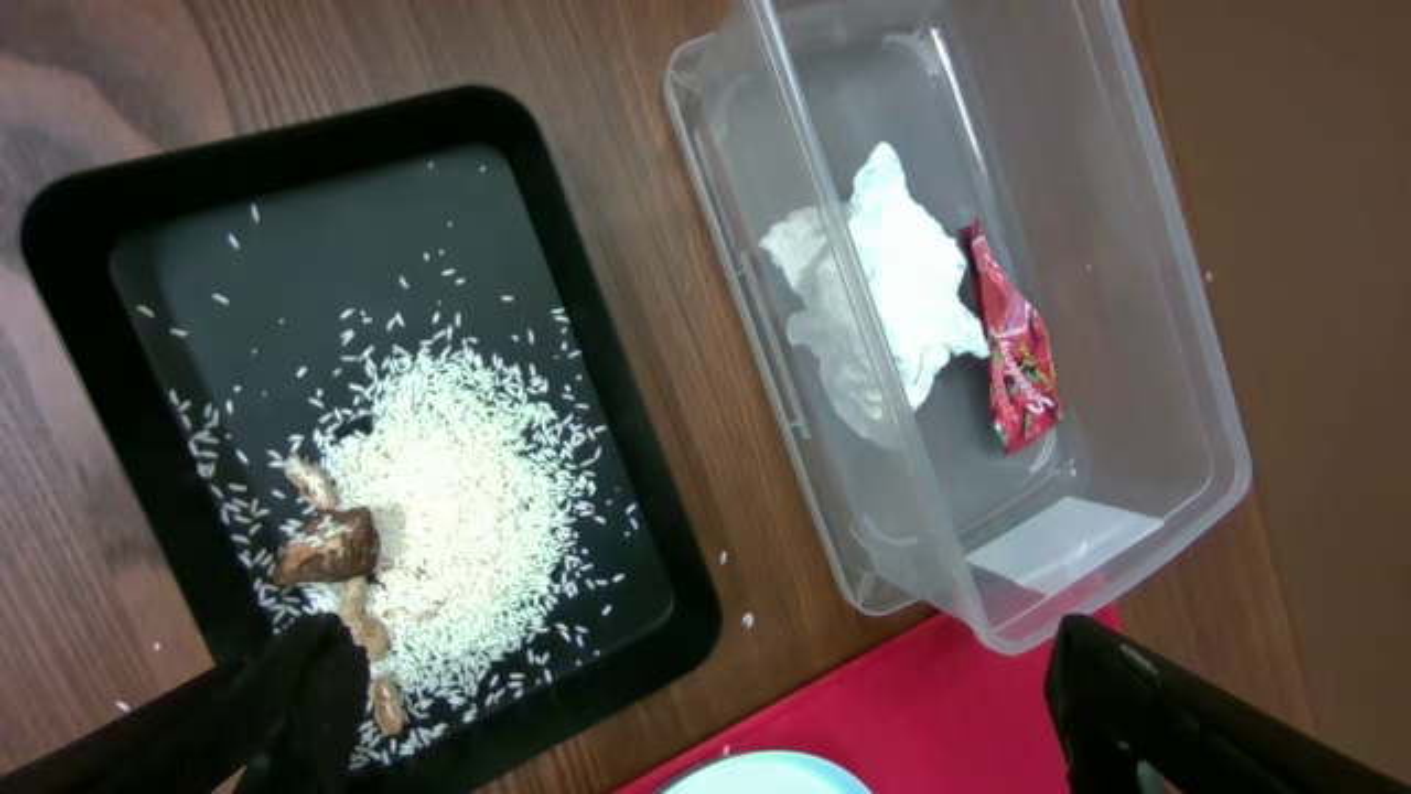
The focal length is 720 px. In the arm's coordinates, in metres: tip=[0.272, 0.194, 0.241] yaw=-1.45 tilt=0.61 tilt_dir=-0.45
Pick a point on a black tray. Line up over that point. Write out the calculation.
Black tray: pixel (404, 179)
Going straight down, the gripper lands at: (512, 492)
Error right in the picture ≈ -0.050 m
Error up in the picture ≈ 0.141 m
Picture right, in the arm's axes = (cos(yaw), sin(yaw)) = (cos(-1.45), sin(-1.45)) = (0.121, -0.993)
Picture up, in the arm's axes = (-sin(yaw), cos(yaw)) = (0.993, 0.121)
Move = error right * picture right + error up * picture up = -0.050 * (0.121, -0.993) + 0.141 * (0.993, 0.121) = (0.134, 0.067) m
Goal = tip + move = (0.272, 0.194) + (0.134, 0.067) = (0.406, 0.261) m
Length of the move = sqrt(0.134^2 + 0.067^2) = 0.150 m
Lined up already (within 0.02 m)? 0.150 >= 0.02, so no
